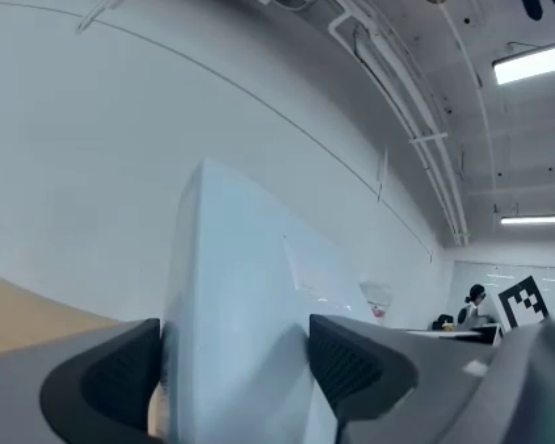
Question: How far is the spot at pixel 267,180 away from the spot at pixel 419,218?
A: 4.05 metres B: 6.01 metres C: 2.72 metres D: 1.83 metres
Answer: C

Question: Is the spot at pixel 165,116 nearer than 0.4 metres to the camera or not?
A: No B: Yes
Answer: A

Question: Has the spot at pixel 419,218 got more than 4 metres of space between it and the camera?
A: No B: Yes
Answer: A

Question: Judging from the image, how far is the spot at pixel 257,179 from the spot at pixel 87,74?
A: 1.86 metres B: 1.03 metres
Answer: B

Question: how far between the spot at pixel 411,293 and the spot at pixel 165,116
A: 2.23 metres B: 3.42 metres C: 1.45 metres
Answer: B

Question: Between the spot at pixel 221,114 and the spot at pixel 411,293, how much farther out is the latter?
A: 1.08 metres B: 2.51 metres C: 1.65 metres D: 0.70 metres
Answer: C

